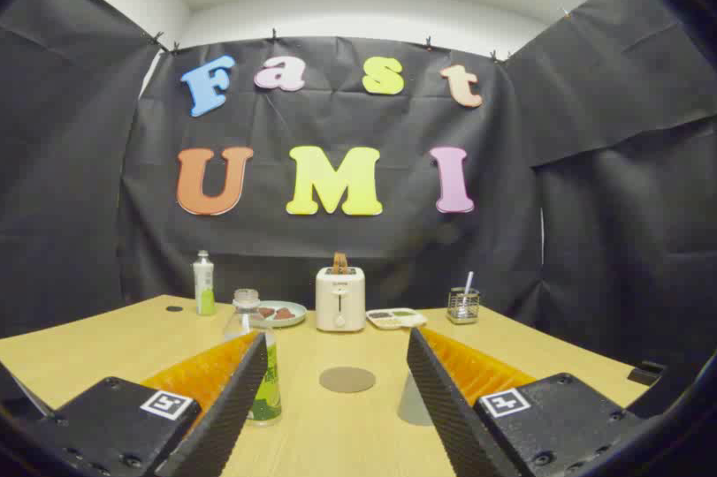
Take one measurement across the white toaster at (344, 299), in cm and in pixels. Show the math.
Physical span: about 12.2 cm
Opposite edges: (316, 299), (364, 299)
Apparent span = 364 - 316 = 48 px
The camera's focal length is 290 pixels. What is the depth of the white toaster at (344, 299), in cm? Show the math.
Depth = focal length * physical span / apparent span = 290 * 12.2 / 48 = 73.7 cm
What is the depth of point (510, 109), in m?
1.06
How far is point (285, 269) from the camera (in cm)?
98.6
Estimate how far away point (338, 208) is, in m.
1.02
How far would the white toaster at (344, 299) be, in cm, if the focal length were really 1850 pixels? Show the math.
Depth = focal length * physical span / apparent span = 1850 * 12.2 / 48 = 470.2 cm
